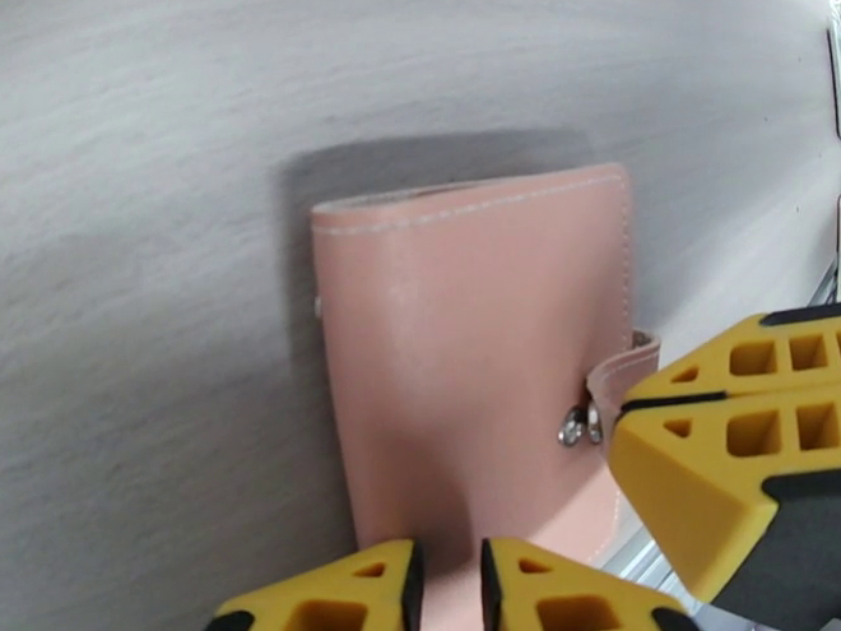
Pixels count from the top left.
(1) How close are the fingertips to the pink holder seen at 467,339, distance-wise?
a. 27 millimetres
b. 43 millimetres
Solution: b
(2) Are my fingertips within 70 millimetres of the snap seen at 575,425?
a. No
b. Yes
Solution: b
